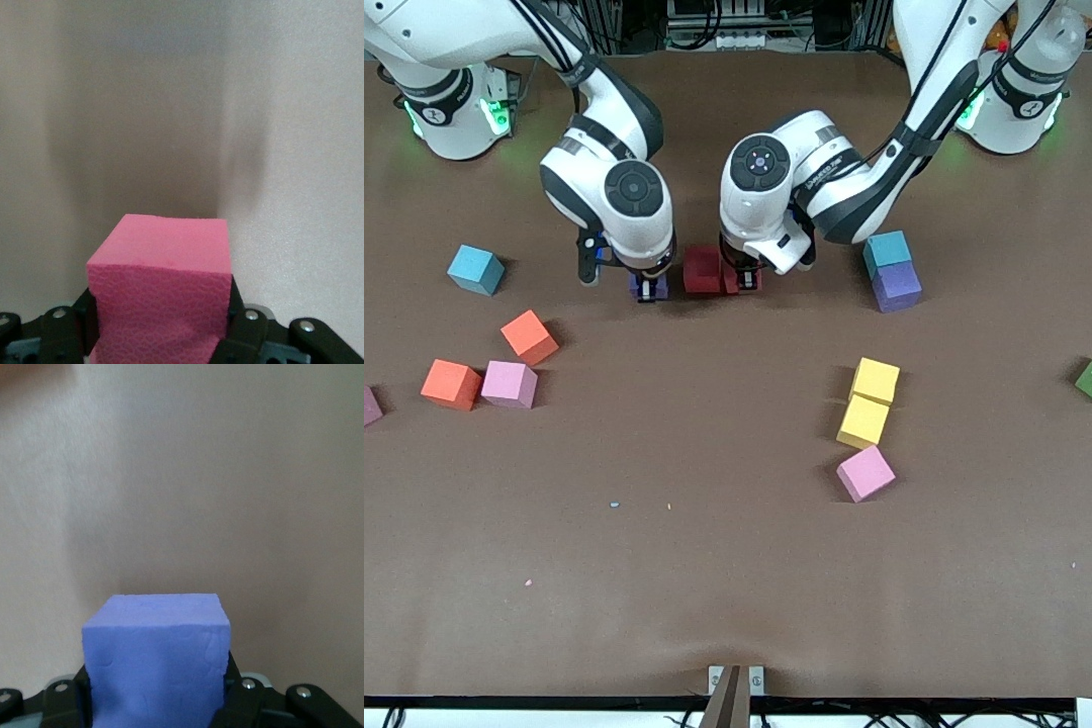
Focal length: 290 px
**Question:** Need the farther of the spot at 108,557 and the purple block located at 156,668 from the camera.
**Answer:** The spot at 108,557

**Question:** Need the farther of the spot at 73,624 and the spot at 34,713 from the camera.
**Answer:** The spot at 73,624

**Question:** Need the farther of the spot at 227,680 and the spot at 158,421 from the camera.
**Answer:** The spot at 158,421

